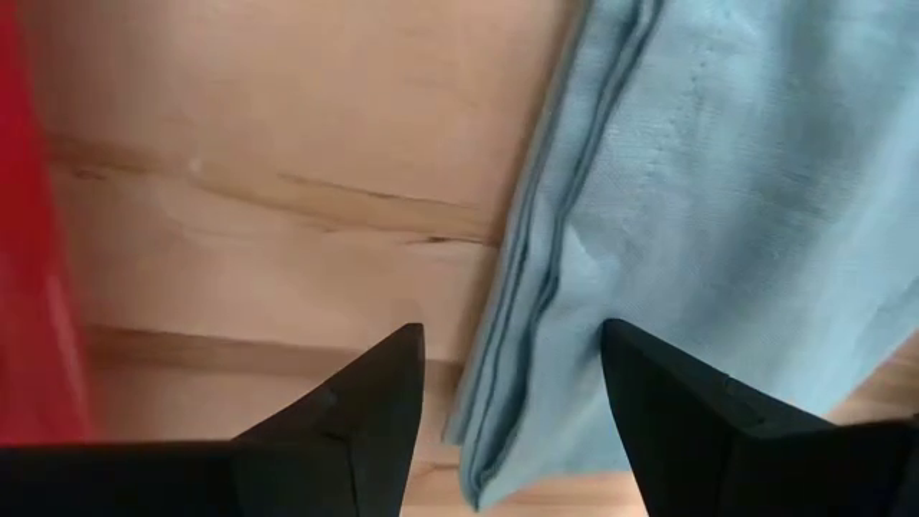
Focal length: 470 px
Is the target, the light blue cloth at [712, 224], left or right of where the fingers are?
right

